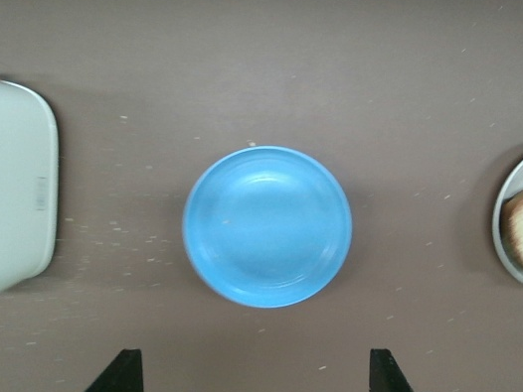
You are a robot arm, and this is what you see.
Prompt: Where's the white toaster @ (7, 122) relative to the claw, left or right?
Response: Left, judging by the image.

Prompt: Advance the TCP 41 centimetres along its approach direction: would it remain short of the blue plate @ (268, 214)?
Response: No

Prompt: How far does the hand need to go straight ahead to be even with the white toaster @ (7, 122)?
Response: Roughly 21.1 centimetres.

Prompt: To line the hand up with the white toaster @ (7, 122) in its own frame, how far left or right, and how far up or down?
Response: It's 25.1 centimetres to the left and 12.9 centimetres up in the gripper's frame.

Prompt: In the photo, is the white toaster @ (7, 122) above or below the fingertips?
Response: The white toaster @ (7, 122) appears above the fingertips in the photo.

